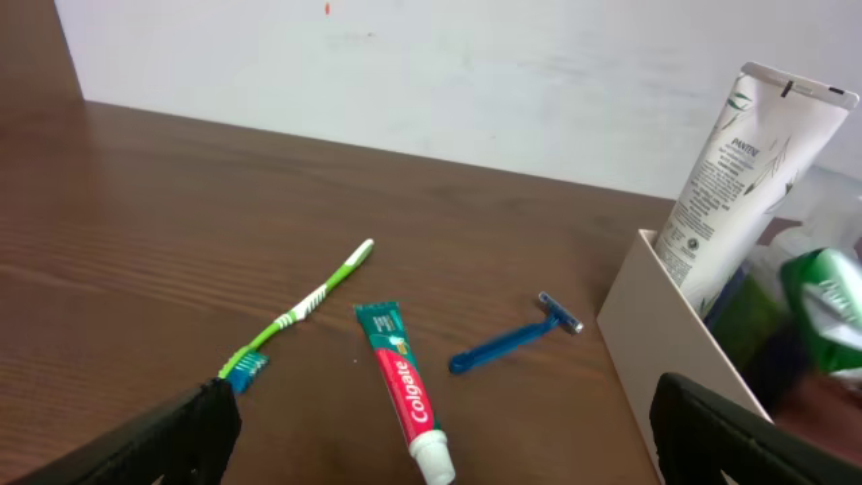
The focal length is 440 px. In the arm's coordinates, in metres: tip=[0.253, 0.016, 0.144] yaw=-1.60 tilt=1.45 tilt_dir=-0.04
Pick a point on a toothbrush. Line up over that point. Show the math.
Toothbrush: pixel (247, 363)
Where the gripper would land: below the image
Gap right in the image ≈ -0.097 m
Gap up in the image ≈ 0.128 m
Image right, in the arm's axes = (cos(yaw), sin(yaw)) = (cos(-1.60), sin(-1.60)) = (-0.029, -1.000)
Image up, in the arm's axes = (-sin(yaw), cos(yaw)) = (1.000, -0.029)
Move = gap right × image right + gap up × image up = -0.097 × (-0.029, -1.000) + 0.128 × (1.000, -0.029) = (0.131, 0.093) m
Target = tip + move = (0.253, 0.016) + (0.131, 0.093) = (0.384, 0.109) m
Length of the move = √(0.131² + 0.093²) = 0.161 m
Lined up already (within 0.02 m)? 0.161 ≥ 0.02, so no
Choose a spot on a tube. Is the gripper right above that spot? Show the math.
Tube: pixel (785, 112)
Where the gripper would land: below the image
Gap right in the image ≈ 0.186 m
Gap up in the image ≈ 0.175 m
Image right, in the arm's axes = (cos(yaw), sin(yaw)) = (cos(-1.60), sin(-1.60)) = (-0.029, -1.000)
Image up, in the arm's axes = (-sin(yaw), cos(yaw)) = (1.000, -0.029)
Move = gap right × image right + gap up × image up = 0.186 × (-0.029, -1.000) + 0.175 × (1.000, -0.029) = (0.170, -0.191) m
Target = tip + move = (0.253, 0.016) + (0.170, -0.191) = (0.423, -0.175) m
Length of the move = √(0.170² + (-0.191)²) = 0.256 m
Lined up (within 0.02 m)? 0.256 ≥ 0.02, so no
